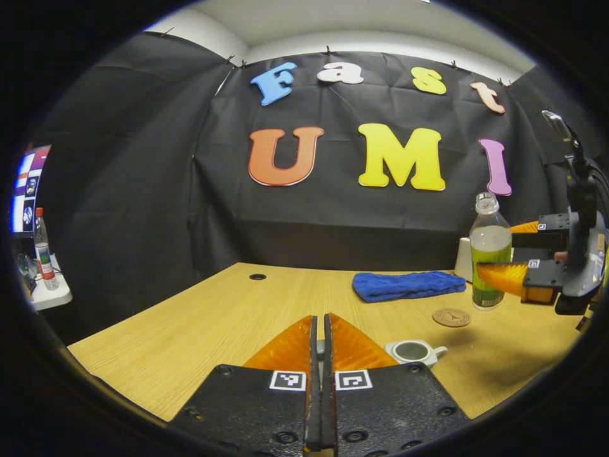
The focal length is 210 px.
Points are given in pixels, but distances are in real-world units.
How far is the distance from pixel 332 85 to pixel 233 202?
746 millimetres

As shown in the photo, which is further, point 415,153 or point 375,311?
point 415,153

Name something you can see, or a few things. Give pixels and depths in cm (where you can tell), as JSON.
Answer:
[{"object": "tabletop", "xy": [217, 317], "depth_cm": 33.7}, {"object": "teapot", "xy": [413, 351]}, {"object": "coaster", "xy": [451, 317], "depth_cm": 29.5}, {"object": "red-capped bottle", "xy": [42, 247]}]

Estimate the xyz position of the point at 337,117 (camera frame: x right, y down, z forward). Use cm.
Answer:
(12.6, -51.6, 70.2)

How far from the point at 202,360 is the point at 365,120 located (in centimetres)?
92.5

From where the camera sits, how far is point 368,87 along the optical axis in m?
0.667

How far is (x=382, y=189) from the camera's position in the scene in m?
0.667

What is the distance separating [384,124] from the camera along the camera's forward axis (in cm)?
65.7

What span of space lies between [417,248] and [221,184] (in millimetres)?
807

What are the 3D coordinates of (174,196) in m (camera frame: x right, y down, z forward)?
(-0.535, -0.152, 0.703)

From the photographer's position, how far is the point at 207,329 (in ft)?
0.939

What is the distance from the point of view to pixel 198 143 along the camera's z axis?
76.5 centimetres

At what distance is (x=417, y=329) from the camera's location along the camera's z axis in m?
0.286

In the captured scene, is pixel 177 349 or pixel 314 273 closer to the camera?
pixel 177 349

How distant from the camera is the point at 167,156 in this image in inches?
24.97

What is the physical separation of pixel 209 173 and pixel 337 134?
21.72 inches

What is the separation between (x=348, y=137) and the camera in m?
0.691

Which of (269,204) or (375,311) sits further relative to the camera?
(269,204)
